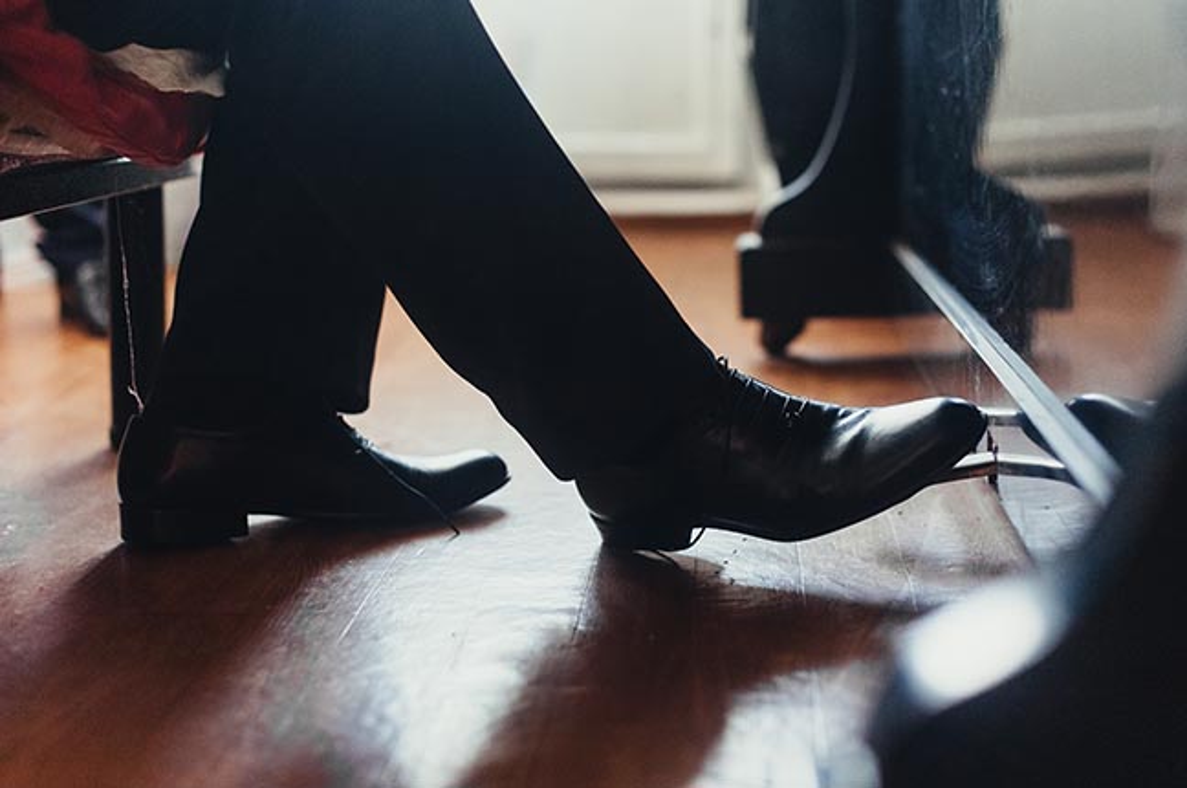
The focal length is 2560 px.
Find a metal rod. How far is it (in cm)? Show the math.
Position in the image: (1021, 383)
Endpoints: (900, 244), (1112, 490)
Size in pixels = √((1112 - 900)² + (490 - 244)²) = 325 px
True size ≈ 21.8 cm
Depth = focal length × true size / size in pixels = 2560 × 21.8 / 325 = 171.7 cm
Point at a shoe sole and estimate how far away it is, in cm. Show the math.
Position in the image: (696, 521)
Endpoints: (605, 543), (979, 440)
Size in pixels = √((979 - 605)² + (543 - 440)²) = 388 px
True size ≈ 27.6 cm
Depth = focal length × true size / size in pixels = 2560 × 27.6 / 388 = 182.1 cm
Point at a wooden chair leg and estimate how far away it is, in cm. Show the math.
Position in the image: (134, 299)
Endpoints: (118, 448), (140, 193)
Size in pixels = √((140 - 118)² + (448 - 193)²) = 256 px
True size ≈ 22.5 cm
Depth = focal length × true size / size in pixels = 2560 × 22.5 / 256 = 225.0 cm
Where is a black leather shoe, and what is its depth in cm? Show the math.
Position in the image: (779, 468)
Endpoints: (585, 501), (984, 427)
Size in pixels = √((984 - 585)² + (501 - 427)²) = 406 px
True size ≈ 27.9 cm
Depth = focal length × true size / size in pixels = 2560 × 27.9 / 406 = 175.9 cm
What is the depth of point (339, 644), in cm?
169.0
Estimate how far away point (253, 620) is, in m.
1.742
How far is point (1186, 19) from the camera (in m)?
1.389
